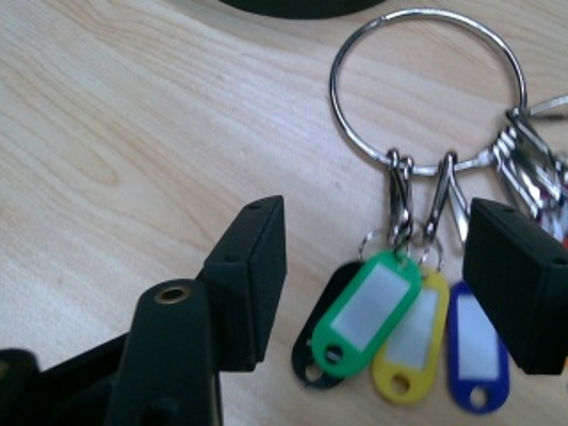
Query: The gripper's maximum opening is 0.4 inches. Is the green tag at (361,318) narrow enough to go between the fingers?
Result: no
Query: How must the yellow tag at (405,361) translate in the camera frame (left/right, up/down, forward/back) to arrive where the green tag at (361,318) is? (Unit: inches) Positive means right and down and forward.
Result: -0.6, -0.6, -0.1
